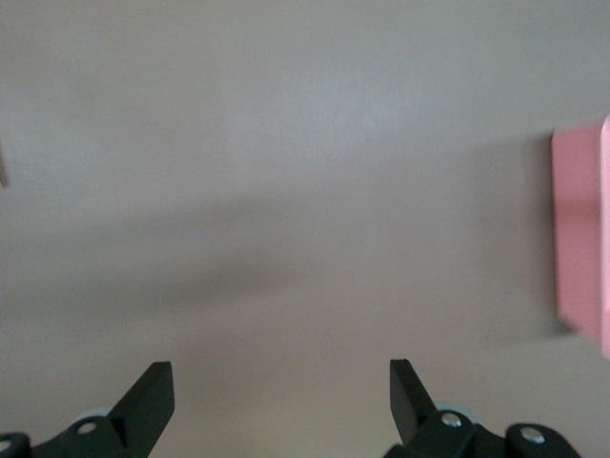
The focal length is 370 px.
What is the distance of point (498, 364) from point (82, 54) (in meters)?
0.777

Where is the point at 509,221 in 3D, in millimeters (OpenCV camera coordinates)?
(310, -13, 563)

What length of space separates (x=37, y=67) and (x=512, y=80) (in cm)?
64.9

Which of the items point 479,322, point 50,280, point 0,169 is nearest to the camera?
point 0,169

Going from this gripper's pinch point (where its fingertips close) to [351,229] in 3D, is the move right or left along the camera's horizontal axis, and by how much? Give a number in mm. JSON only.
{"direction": "right", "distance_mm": 76}

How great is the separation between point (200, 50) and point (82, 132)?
197 mm

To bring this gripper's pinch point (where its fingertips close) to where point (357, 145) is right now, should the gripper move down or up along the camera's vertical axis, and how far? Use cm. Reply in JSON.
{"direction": "up", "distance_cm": 18.1}

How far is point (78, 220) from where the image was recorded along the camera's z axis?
52.3 cm

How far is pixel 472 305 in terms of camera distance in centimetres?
58.7

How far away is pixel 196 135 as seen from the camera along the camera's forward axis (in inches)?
20.17

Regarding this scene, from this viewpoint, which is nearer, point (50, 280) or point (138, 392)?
point (138, 392)

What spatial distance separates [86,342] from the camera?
1.838ft

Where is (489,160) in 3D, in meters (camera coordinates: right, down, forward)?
(0.269, -0.103, 0.542)

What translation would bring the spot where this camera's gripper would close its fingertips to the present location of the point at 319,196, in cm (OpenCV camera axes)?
(2.9, -11.0, 37.5)

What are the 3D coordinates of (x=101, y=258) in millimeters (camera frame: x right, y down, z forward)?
(-301, 40, 536)

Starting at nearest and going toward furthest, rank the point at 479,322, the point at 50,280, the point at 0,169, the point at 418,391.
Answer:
the point at 418,391, the point at 0,169, the point at 50,280, the point at 479,322

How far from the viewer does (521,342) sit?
60.4cm

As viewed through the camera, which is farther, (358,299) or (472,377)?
(472,377)

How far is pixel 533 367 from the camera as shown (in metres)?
0.615

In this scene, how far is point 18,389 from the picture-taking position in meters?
0.573

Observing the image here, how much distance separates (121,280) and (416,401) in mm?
529

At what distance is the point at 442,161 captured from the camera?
53.8cm

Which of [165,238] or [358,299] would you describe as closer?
[165,238]

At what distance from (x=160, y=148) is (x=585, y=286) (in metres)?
0.636

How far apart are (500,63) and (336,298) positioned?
413 mm

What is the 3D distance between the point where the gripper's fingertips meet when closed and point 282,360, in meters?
0.448

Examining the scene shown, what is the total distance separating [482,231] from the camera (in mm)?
563
